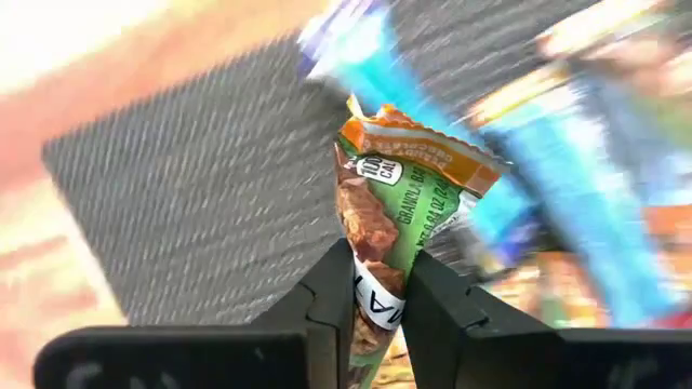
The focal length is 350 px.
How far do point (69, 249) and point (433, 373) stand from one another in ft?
0.732

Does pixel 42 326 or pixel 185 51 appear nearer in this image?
pixel 185 51

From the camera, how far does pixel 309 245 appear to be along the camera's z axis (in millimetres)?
191

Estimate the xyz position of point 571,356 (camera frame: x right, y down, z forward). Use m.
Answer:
(0.022, 0.016, 0.034)

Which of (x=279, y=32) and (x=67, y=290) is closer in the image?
(x=279, y=32)

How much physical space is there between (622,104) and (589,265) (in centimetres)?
7.6

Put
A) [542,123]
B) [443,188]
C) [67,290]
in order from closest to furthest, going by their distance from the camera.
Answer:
[443,188] → [542,123] → [67,290]

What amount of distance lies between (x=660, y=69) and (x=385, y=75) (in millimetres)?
122

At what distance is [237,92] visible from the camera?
18.0cm

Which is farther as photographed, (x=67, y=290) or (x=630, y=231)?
(x=67, y=290)

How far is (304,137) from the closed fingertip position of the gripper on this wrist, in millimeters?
94

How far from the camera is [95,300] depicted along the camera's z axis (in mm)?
207

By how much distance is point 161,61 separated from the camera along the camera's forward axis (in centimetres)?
18.0

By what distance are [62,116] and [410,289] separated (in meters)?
0.211

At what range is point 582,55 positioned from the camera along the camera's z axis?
6.31 inches

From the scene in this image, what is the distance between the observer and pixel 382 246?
8.4 centimetres

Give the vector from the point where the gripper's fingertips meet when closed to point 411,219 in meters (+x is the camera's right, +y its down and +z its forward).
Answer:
(0.005, -0.014, -0.025)

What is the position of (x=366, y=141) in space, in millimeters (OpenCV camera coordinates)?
(4, -14, 90)

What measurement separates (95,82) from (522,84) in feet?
0.716

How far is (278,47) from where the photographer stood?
6.88 inches

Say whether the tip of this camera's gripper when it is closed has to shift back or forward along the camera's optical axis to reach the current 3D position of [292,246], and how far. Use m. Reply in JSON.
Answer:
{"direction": "forward", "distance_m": 0.083}

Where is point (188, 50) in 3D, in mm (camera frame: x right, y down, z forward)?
(-82, -76, 178)

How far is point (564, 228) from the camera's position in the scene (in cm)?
16.7

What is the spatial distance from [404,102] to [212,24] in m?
0.104

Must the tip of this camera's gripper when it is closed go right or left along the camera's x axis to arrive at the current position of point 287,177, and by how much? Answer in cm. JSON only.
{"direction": "left", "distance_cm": 4.3}

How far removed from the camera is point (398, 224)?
8.5 centimetres

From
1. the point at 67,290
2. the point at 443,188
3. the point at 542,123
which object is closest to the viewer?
the point at 443,188
